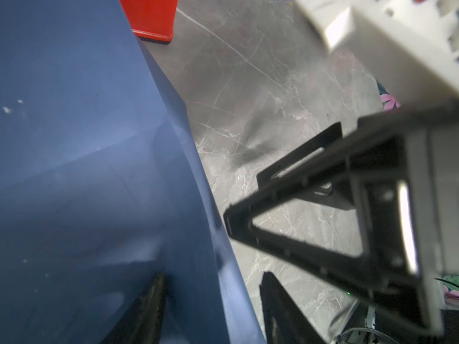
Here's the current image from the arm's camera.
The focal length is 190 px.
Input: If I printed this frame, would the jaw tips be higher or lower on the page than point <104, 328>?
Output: higher
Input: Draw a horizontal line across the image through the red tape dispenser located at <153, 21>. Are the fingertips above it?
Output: no
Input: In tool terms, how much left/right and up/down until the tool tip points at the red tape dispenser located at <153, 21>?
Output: left by 1.9 inches; up by 4.8 inches
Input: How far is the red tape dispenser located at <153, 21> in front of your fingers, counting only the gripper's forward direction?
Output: ~5.2 inches
